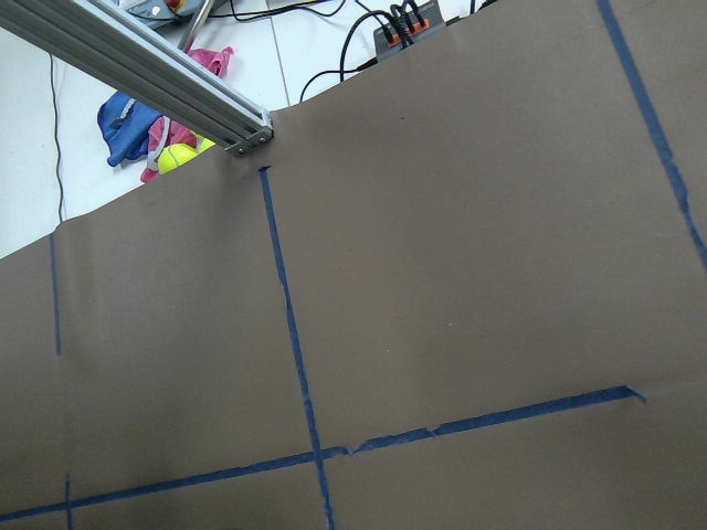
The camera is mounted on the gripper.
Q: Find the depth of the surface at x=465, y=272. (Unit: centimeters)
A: 50.2 cm
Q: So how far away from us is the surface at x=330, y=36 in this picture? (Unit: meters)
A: 0.743 m
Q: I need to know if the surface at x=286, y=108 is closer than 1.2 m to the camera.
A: yes
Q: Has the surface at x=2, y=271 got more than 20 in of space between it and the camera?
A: yes
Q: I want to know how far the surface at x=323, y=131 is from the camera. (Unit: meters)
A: 0.601 m
